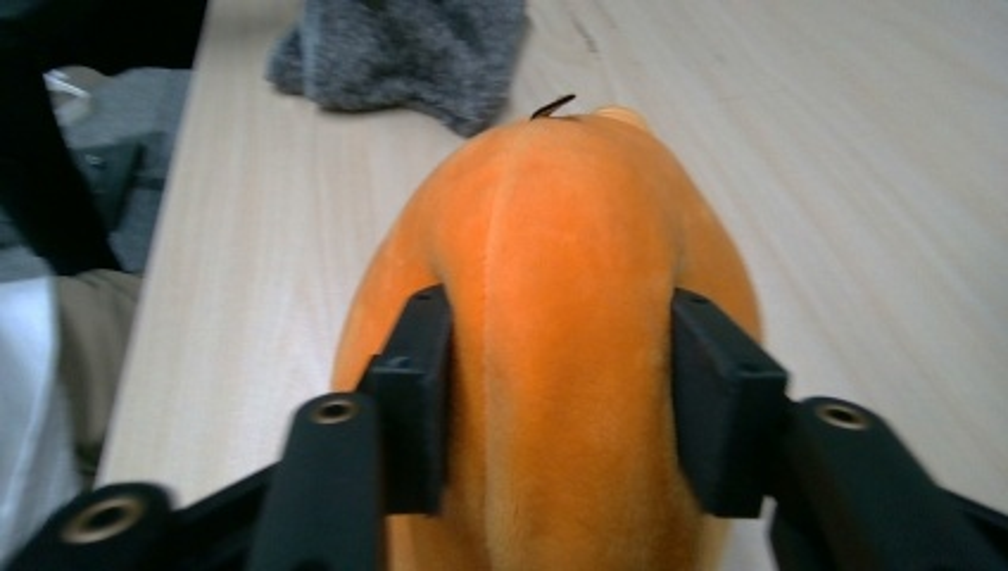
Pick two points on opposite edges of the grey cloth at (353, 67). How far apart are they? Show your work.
Physical span ≈ 14.8 cm
Opposite edges: (267, 67), (512, 67)
Span in pixels = 512 - 267 = 245 px
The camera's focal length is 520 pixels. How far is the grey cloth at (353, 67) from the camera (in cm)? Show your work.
Distance = focal length · physical span / span in pixels = 520 · 14.8 / 245 = 31.4 cm
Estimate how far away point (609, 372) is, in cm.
7.9
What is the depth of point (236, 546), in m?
0.06
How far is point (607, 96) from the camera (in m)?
0.32
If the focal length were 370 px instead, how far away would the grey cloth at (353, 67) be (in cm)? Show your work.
Distance = focal length · physical span / span in pixels = 370 · 14.8 / 245 = 22.4 cm
